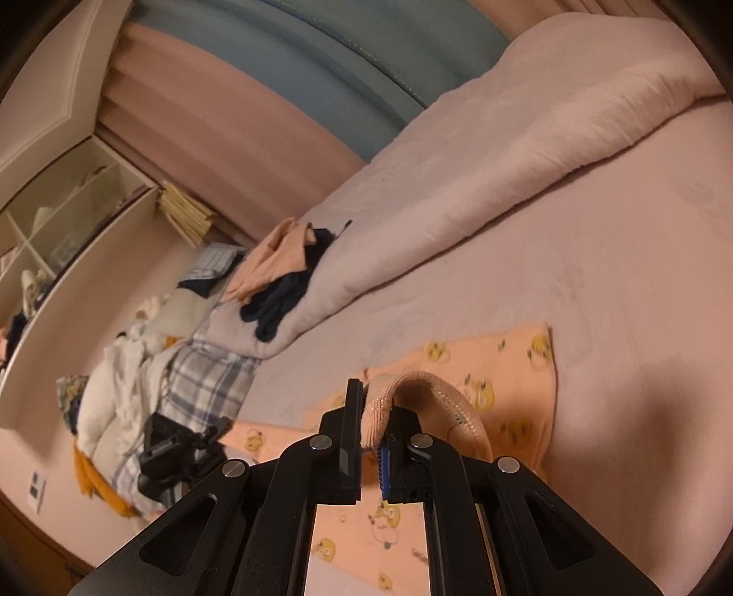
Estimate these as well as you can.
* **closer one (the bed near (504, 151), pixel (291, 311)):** The bed near (504, 151).
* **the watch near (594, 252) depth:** Not in view.
